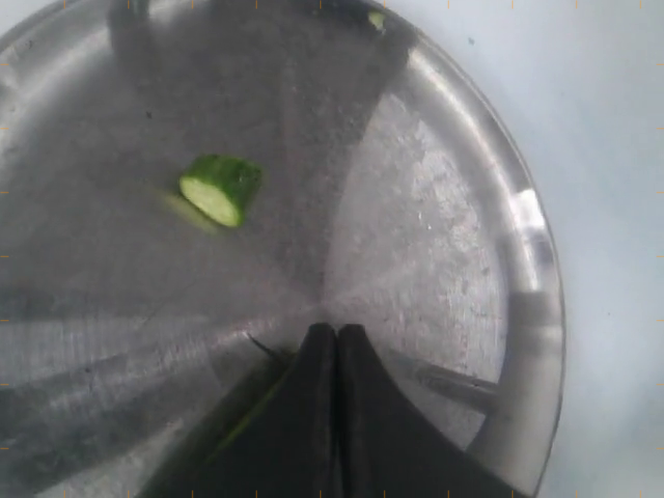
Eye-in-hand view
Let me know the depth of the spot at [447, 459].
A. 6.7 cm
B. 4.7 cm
A
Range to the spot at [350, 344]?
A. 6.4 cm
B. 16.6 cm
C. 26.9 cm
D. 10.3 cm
D
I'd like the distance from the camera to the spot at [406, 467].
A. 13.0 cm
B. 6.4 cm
B
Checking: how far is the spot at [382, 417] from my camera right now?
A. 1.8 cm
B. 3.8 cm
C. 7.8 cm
C
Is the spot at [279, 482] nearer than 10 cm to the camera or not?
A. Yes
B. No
A
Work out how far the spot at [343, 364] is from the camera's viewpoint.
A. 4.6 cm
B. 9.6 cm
B
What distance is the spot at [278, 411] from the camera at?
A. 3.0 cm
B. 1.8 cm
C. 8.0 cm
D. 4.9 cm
C
